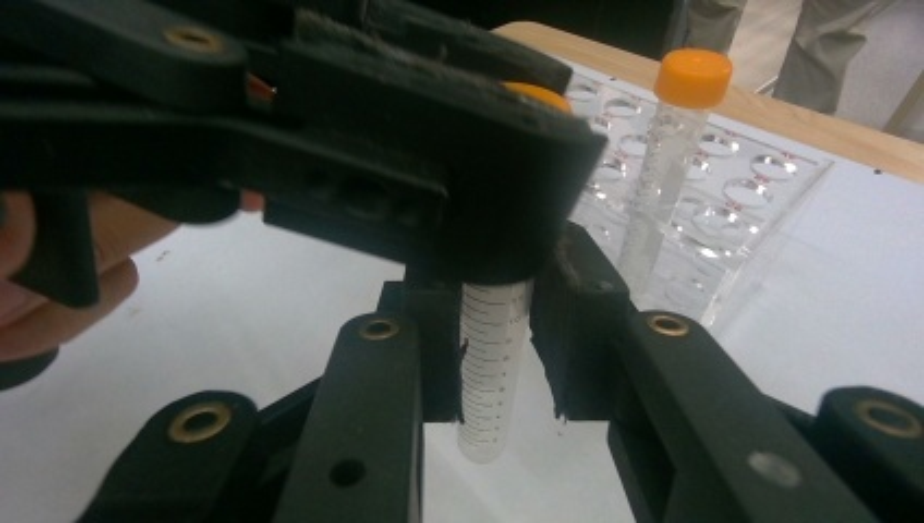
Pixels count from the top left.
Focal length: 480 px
Width-wise, the orange cap seen at (694, 75) comes in at 2.0 cm.
The depth at the orange cap seen at (694, 75) is 14.1 cm.
